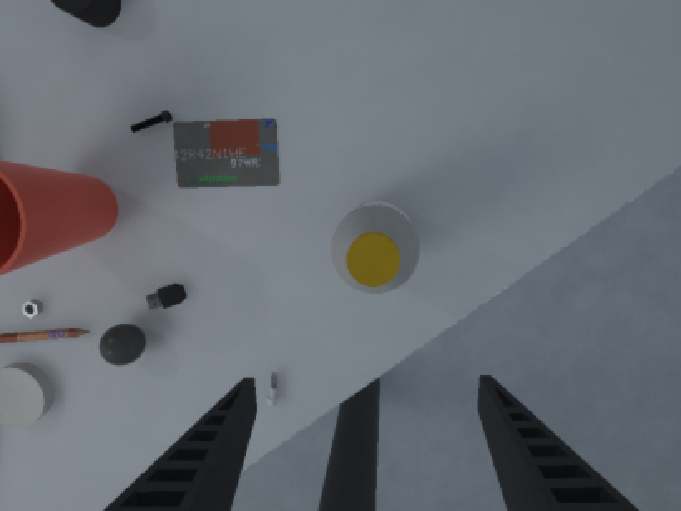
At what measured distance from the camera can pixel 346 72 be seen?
1.123 ft

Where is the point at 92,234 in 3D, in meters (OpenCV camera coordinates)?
(-0.193, -0.018, 0.357)

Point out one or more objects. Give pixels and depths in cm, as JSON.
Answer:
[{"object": "USB stick", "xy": [166, 296], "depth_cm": 38.3}, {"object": "ball", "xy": [122, 344], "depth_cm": 36.8}, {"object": "bolt", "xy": [273, 395], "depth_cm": 38.8}, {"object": "bottle", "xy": [376, 249], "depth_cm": 24.3}, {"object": "card", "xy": [226, 153], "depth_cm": 36.3}]

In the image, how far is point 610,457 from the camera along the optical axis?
110.0 cm

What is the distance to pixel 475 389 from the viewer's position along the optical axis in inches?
43.62

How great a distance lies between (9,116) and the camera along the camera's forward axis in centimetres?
37.9

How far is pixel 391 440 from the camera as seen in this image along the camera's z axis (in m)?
1.156

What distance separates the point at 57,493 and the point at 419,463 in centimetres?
91.8

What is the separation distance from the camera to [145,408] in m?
0.412

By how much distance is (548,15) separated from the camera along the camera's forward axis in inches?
12.53

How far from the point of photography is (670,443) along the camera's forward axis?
3.535ft

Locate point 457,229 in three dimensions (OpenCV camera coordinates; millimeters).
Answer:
(97, -22, 354)
